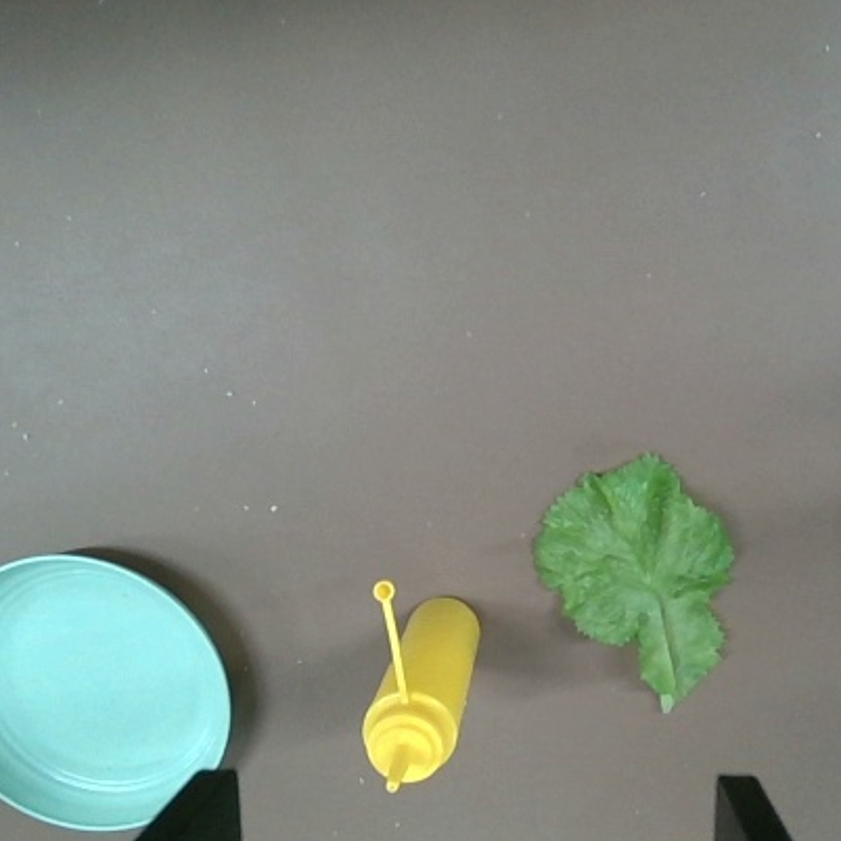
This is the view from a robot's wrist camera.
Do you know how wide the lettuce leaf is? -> I'd put it at 14.7 cm.
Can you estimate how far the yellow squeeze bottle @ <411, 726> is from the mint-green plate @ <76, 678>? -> About 29.9 cm.
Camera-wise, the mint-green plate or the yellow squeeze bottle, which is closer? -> Going with the yellow squeeze bottle.
